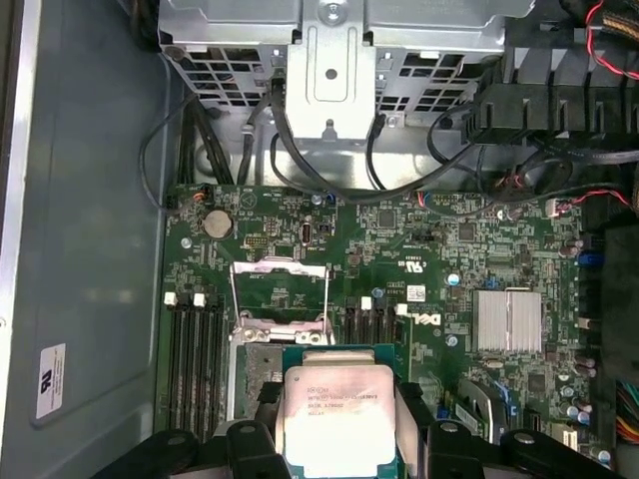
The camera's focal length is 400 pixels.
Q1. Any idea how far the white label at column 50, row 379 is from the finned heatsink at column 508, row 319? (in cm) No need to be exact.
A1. 27 cm

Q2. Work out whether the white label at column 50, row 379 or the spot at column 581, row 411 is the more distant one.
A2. The spot at column 581, row 411

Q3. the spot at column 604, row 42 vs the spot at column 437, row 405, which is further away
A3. The spot at column 437, row 405

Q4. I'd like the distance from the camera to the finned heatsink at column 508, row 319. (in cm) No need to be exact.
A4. 28 cm

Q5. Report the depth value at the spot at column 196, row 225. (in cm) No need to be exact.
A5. 29 cm

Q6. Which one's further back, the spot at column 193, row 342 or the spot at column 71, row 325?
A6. The spot at column 193, row 342

